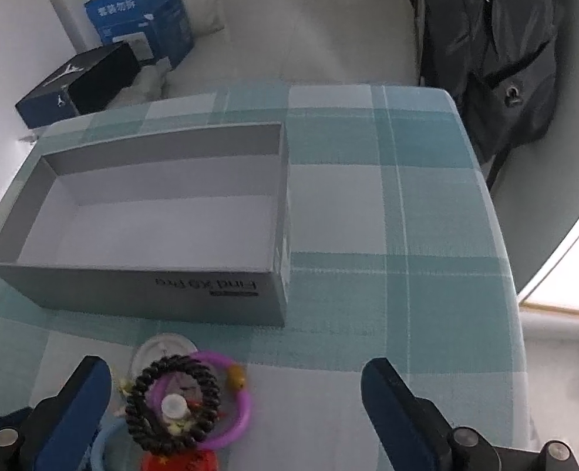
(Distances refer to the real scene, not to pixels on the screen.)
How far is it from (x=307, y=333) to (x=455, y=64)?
382 millimetres

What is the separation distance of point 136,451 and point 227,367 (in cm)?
7.3

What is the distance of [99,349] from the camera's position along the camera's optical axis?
0.20 metres

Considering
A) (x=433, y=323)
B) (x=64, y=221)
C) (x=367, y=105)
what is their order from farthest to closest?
(x=367, y=105) → (x=64, y=221) → (x=433, y=323)

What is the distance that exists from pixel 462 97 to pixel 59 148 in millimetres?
482

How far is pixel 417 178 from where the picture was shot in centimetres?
24.8

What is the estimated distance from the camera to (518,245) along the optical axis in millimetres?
481

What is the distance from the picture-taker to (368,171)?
0.840 feet

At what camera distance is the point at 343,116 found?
0.29 meters

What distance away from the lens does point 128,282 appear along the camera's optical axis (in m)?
0.16

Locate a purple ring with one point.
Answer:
(240, 404)

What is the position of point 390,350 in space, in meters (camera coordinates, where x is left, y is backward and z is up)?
(-0.056, -0.183, -0.060)

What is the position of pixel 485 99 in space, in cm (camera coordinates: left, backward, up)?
(-23.4, -36.0, 16.0)

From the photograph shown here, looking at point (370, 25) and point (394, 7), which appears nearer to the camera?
point (370, 25)

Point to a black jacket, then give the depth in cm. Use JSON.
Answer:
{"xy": [487, 2], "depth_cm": 29.8}

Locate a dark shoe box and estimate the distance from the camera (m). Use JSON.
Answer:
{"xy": [78, 87], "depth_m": 0.819}

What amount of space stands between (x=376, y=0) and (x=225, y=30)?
0.82 meters

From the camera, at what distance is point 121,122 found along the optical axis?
0.33m

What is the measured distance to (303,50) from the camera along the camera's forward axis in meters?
1.26

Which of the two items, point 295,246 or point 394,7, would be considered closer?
point 295,246
